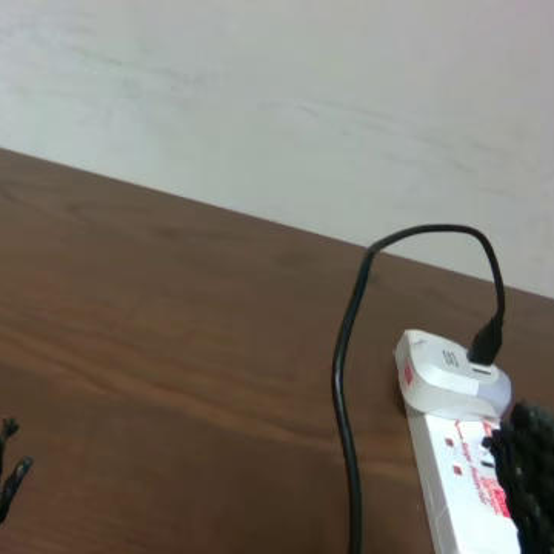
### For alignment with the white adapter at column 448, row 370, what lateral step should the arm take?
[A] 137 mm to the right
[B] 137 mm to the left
[A] 137 mm to the right

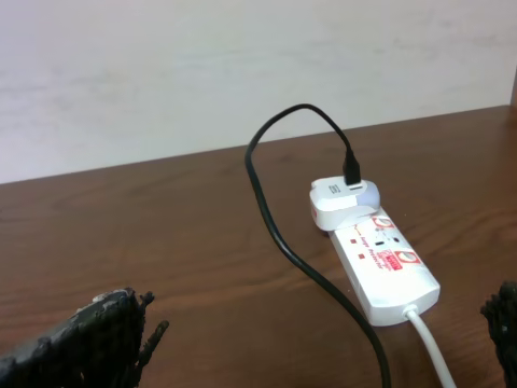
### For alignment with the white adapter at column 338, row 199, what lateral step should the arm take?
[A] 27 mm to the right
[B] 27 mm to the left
[A] 27 mm to the right

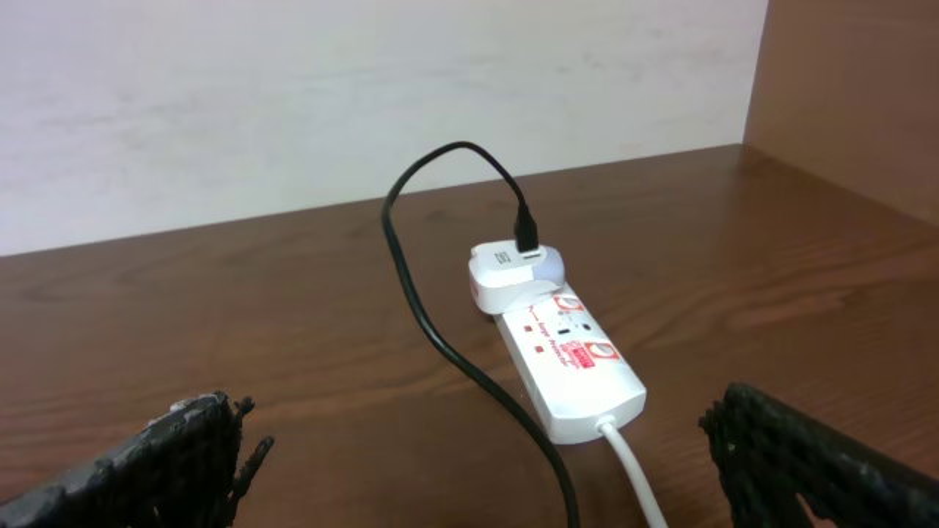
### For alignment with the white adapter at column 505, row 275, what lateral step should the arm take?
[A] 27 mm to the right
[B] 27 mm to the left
[A] 27 mm to the right

